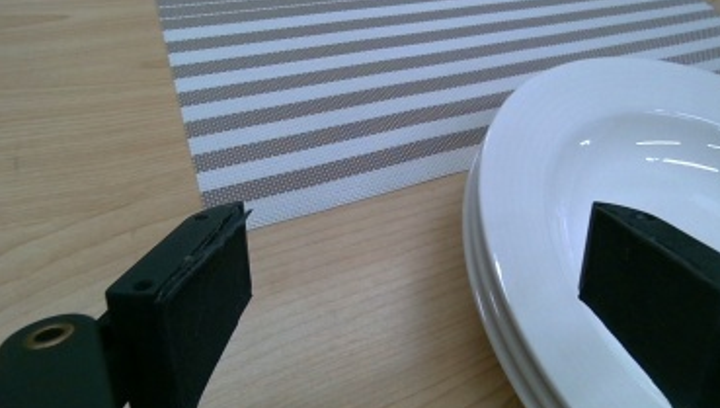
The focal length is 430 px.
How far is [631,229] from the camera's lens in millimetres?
78

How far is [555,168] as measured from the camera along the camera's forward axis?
0.165m

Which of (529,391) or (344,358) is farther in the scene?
(344,358)

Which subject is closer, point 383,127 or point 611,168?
point 611,168

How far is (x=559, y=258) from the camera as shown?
141 mm

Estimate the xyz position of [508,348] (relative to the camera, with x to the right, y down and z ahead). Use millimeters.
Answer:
(45, 43, 125)

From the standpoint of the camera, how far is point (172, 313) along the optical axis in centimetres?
6.5

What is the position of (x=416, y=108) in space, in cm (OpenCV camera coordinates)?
(3.3, -5.5, 24.1)

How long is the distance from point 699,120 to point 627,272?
6.59 inches

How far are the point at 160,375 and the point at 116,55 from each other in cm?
22.9

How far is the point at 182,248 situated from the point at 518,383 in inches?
4.05

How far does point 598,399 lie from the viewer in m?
0.113

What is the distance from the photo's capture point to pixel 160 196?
0.191 metres

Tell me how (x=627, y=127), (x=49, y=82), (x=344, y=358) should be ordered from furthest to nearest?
(x=49, y=82) > (x=627, y=127) > (x=344, y=358)

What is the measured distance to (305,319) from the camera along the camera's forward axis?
166 millimetres

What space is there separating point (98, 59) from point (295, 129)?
117 mm

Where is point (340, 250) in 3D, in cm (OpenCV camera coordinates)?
(-0.8, 2.0, 18.5)

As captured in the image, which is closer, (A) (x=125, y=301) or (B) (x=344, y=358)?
(A) (x=125, y=301)

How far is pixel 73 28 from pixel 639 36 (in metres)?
0.390

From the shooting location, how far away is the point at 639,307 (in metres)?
0.076

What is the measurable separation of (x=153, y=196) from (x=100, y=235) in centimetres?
2.6

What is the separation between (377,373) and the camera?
0.157 m

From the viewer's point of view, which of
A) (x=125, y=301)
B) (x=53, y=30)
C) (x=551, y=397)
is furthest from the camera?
(x=53, y=30)
